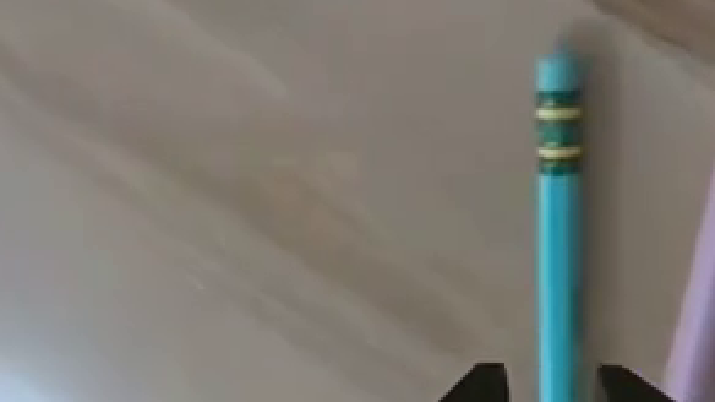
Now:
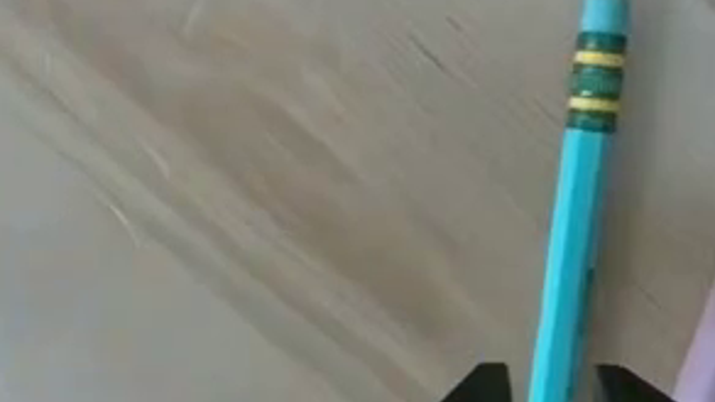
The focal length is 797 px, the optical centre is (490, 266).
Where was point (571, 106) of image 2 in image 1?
[540, 155]
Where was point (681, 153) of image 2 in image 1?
[644, 177]
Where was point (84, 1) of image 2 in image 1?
[139, 114]
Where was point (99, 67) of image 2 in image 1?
[159, 165]
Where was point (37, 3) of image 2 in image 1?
[104, 121]
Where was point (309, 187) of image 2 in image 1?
[338, 241]
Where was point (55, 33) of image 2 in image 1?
[121, 142]
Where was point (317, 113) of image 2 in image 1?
[334, 181]
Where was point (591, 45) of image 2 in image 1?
[549, 103]
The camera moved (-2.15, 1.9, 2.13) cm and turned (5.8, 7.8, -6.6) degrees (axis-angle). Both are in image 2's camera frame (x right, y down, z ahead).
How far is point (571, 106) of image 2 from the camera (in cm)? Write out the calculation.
Match in image 1: (540, 155)
Lens distortion: small
Corrected for the turn = (540, 155) rotated by (-5.8, -7.8, 6.6) degrees = (439, 237)
Parallax in x = 439 - 571 = -132 px
Pixels from centre = 439 - 490 = -51 px
Depth = (focal length * move right - pixels from centre * move ahead) / parallax = (797 * (-2.15) - (-51) * 2.13) / (-132) = (-1713.55 - (-108.63)) / (-132) = -1604.92 / (-132) = 12.2 cm
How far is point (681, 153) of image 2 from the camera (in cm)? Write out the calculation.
Match in image 1: (644, 177)
Lens distortion: small
Corrected for the turn = (644, 177) rotated by (-5.8, -7.8, 6.6) degrees = (538, 271)
Parallax in x = 538 - 681 = -143 px
Pixels from centre = 538 - 490 = 48 px
Depth = (focal length * move right - pixels from centre * move ahead) / parallax = (797 * (-2.15) - 48 * 2.13) / (-143) = (-1713.55 - 102.24) / (-143) = -1815.79 / (-143) = 12.7 cm
